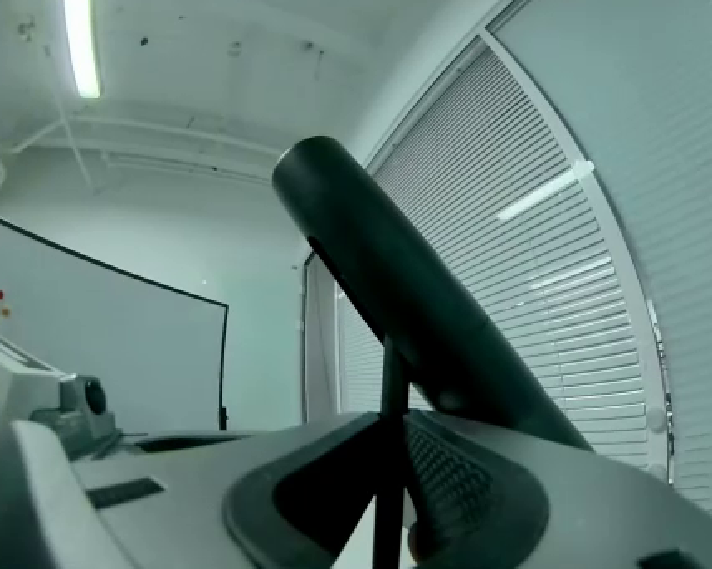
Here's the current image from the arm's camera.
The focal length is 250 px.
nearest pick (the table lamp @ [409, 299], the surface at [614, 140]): table lamp @ [409, 299]
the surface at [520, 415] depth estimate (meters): 0.09
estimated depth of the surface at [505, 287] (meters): 0.50
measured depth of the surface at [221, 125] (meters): 2.11
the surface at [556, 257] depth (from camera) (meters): 0.39
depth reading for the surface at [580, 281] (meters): 0.35
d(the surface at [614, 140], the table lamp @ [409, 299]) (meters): 0.56
